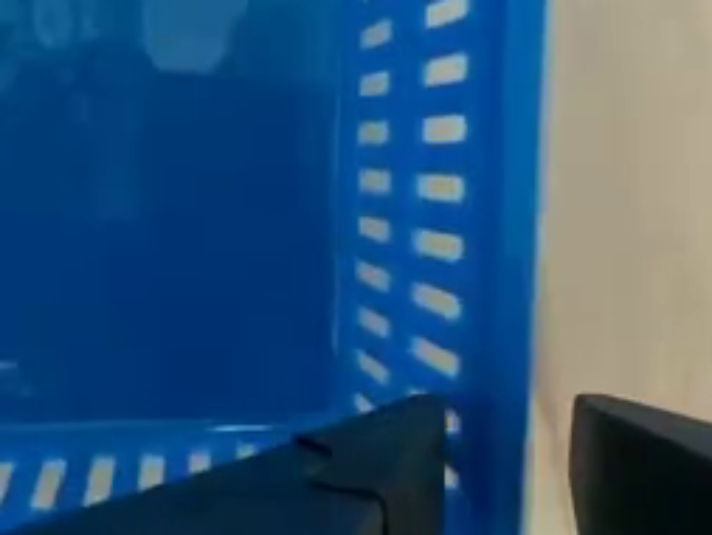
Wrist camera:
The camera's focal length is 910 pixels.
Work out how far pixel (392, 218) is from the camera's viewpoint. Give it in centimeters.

about 13.9 cm

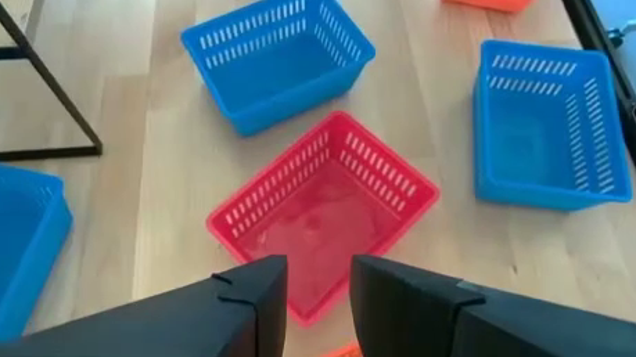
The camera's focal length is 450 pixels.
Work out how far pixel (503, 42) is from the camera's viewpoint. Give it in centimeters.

about 44.7 cm

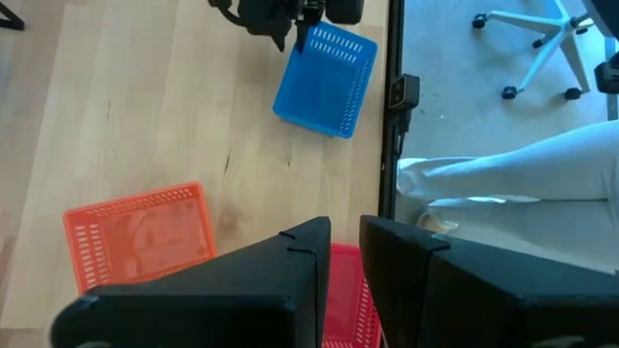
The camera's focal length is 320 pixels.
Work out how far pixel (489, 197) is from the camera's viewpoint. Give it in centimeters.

about 103.2 cm

